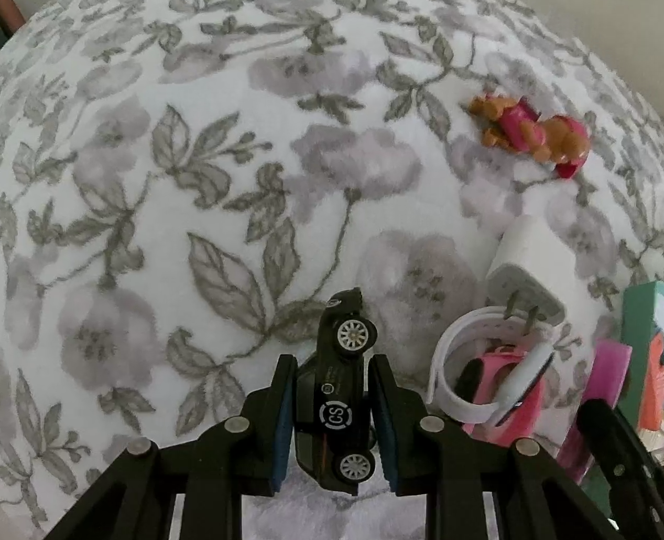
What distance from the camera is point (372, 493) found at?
12.8cm

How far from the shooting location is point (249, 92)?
6.70 inches

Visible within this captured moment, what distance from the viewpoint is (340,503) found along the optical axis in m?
0.126

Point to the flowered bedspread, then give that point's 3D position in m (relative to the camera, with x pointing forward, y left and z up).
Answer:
(173, 157), at (0.158, 0.089, 0.064)

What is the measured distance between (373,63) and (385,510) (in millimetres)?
260

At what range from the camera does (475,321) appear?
13.5cm

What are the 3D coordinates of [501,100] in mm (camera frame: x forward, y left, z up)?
(156, -102, 103)

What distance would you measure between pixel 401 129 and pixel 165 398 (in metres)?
0.189

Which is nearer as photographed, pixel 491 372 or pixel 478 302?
pixel 491 372

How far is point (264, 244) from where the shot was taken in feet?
0.495

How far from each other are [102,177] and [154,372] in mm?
120

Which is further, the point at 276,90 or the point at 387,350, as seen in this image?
the point at 276,90

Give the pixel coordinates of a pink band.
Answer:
(525, 415)

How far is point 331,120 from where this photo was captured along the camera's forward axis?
0.552 ft

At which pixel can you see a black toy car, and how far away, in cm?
[339,393], 9.5 cm

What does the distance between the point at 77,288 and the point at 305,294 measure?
0.427 ft

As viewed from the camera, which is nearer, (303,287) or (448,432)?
(448,432)

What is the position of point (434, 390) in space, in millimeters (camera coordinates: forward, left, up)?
(122, -42, -49)

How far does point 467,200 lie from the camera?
0.162 m

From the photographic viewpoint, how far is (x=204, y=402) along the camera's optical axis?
13.3cm
